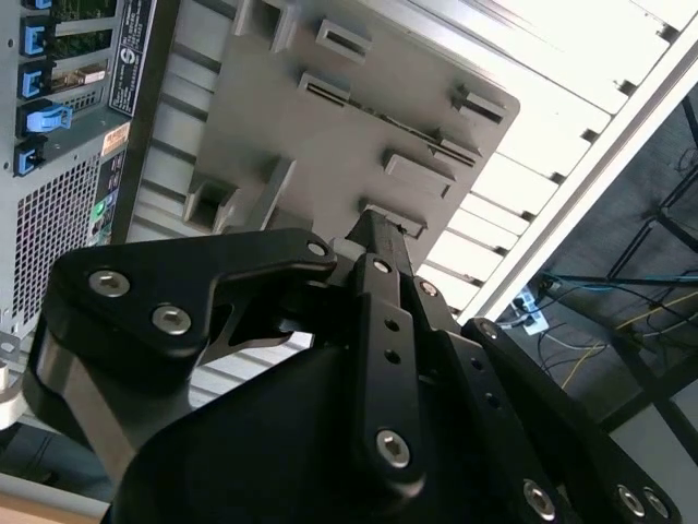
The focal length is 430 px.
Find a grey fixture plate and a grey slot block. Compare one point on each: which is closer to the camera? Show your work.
Grey fixture plate: pixel (265, 119), depth ≈ 33.8 cm
Grey slot block: pixel (345, 43), depth ≈ 29.3 cm
Depths: 29.3 < 33.8
Answer: grey slot block
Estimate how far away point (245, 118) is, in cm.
33.8
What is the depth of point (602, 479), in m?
0.082
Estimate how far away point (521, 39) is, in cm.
30.7
